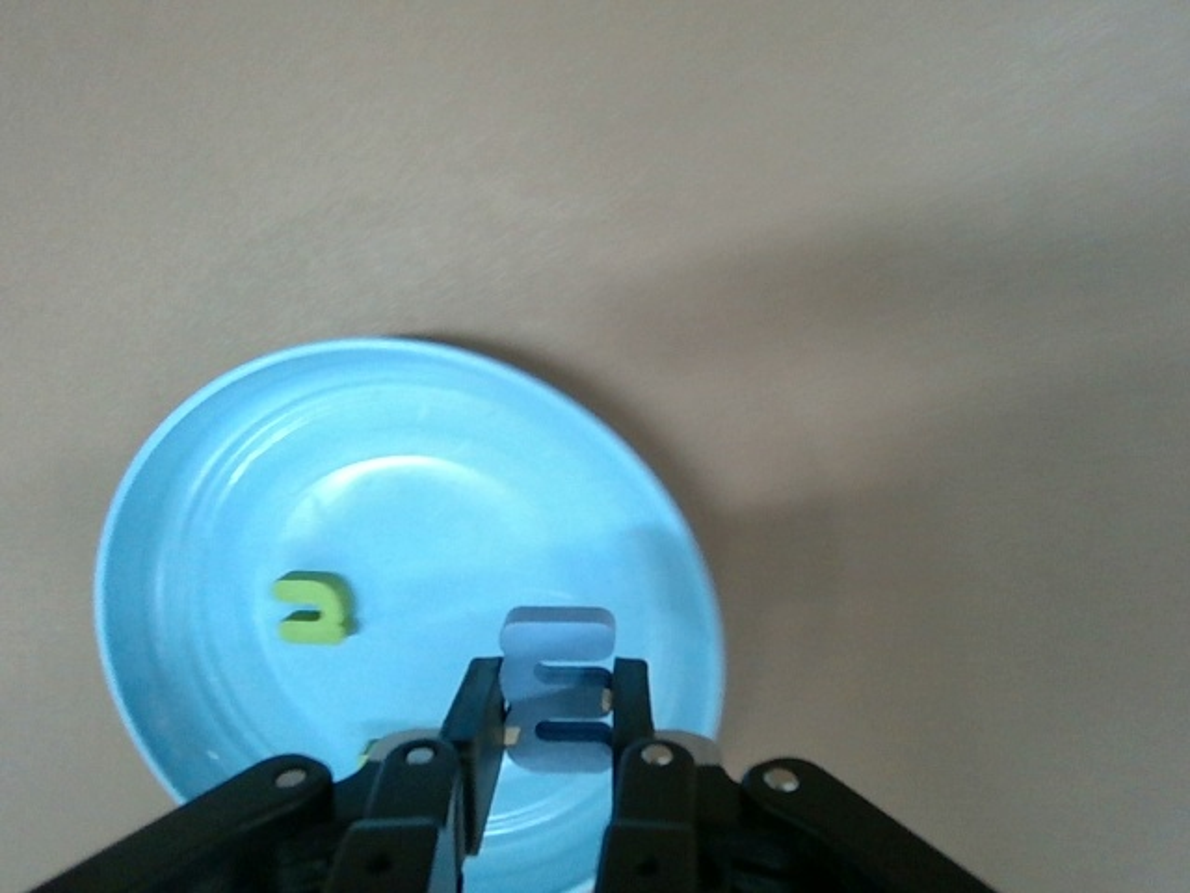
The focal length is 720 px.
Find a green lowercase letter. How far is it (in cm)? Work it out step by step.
Position in the image: (335, 605)
Opposite edges: (313, 573), (313, 644)
Size in the image = 644 - 573 = 71 px
True size ≈ 2.4 cm
Distance from the camera = focal length · true size / size in the image = 720 · 2.4 / 71 = 24.3 cm
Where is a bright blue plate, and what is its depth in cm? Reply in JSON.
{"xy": [188, 484], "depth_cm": 23.1}
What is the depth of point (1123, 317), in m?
0.20
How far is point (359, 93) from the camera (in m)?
0.21
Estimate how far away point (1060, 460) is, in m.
0.21
